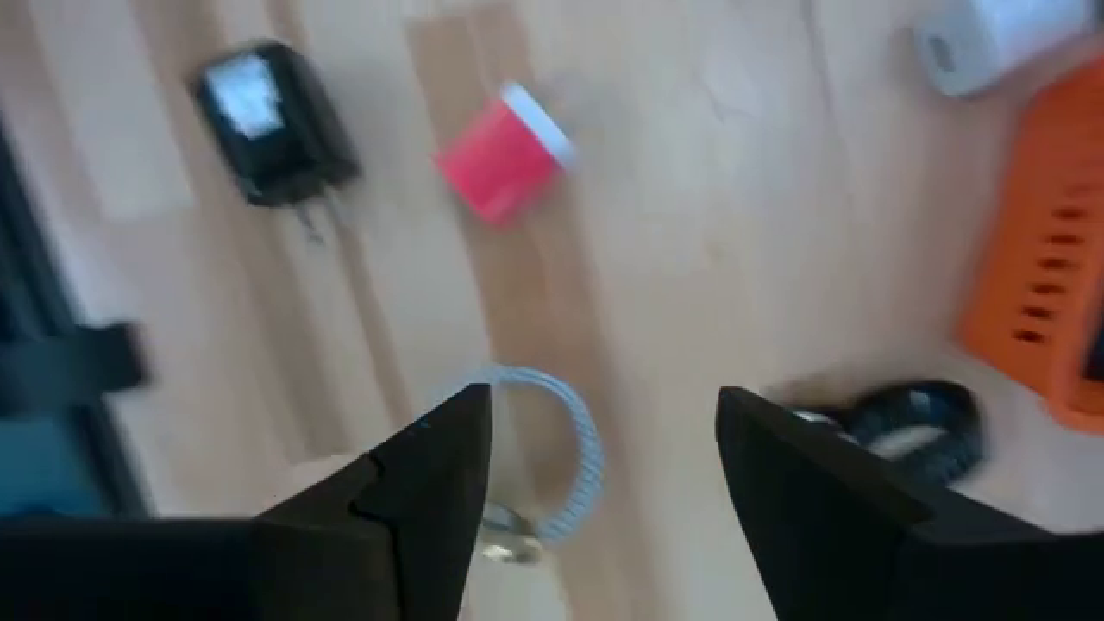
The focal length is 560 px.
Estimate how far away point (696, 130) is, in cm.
18.9
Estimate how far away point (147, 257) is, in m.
0.197
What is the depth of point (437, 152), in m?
0.191
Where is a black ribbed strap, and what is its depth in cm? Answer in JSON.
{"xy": [59, 371], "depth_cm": 19.4}
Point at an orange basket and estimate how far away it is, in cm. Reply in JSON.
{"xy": [1028, 326], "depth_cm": 16.1}
